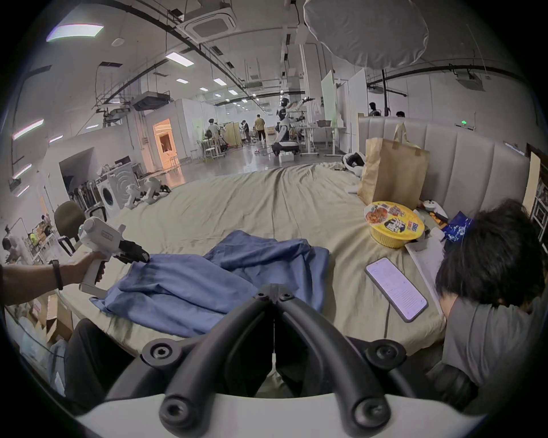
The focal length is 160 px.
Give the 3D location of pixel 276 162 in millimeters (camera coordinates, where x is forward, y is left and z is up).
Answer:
(3586, -54, 1312)

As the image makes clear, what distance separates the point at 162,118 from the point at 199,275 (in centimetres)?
824.7

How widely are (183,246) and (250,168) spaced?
318.8cm

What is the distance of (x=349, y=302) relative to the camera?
0.263 m

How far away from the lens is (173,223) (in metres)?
0.609

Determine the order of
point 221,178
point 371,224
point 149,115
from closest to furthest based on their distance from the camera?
point 371,224 < point 221,178 < point 149,115

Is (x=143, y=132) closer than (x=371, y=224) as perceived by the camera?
No

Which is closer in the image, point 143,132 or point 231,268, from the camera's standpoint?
point 231,268

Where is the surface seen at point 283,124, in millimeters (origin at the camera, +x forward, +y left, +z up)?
(3837, -244, 2520)

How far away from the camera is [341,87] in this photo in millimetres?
2734

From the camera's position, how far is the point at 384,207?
1.399 feet

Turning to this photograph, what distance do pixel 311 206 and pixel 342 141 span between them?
3.998 meters

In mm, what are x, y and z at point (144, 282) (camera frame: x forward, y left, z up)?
(325, 350, -169)

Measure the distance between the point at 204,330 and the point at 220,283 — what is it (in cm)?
11.4

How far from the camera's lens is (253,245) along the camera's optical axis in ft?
1.398

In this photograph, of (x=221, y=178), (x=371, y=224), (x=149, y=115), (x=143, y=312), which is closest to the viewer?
(x=143, y=312)

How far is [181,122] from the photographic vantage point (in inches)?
213.06

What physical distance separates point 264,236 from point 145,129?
8.706 m

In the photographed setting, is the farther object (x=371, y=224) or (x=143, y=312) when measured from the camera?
(x=371, y=224)

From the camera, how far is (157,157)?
19.270 feet

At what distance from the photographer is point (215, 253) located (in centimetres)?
42.3

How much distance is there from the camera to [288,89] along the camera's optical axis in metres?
5.579

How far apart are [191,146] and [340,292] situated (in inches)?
297.20
